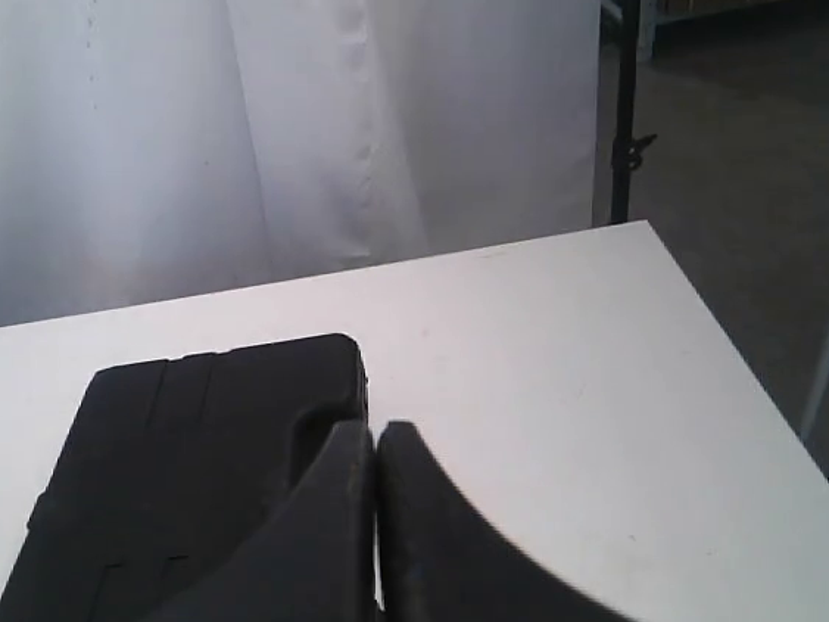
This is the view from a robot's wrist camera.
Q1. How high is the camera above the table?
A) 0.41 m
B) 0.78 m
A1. A

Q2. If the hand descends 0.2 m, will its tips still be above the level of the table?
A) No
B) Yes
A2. B

